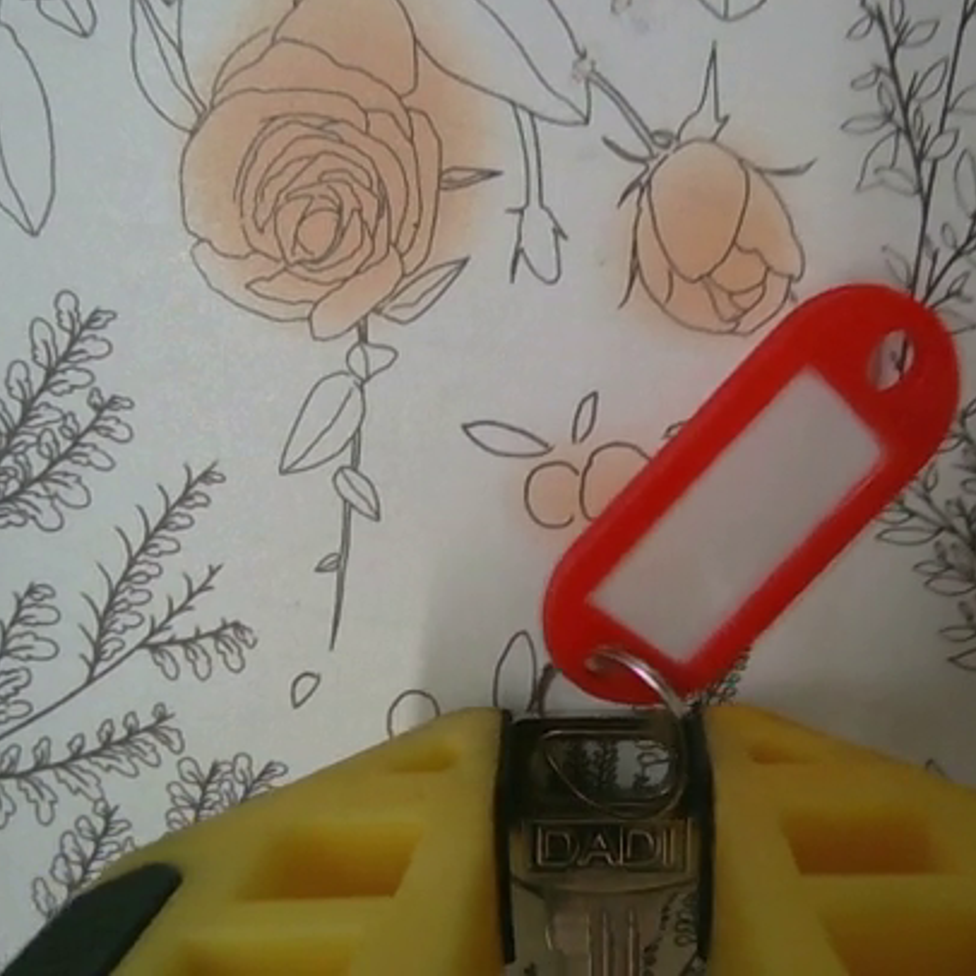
Query: Pushing the red tag at pixel (763, 510) from its left side in the image, would it travel toward the middle or the edge of the photo?
Result: the edge
Query: If a caption for this image read 'the key at pixel (606, 861) is on the right, the red tag at pixel (763, 510) is on the left', would the caption contain an error?
Result: yes
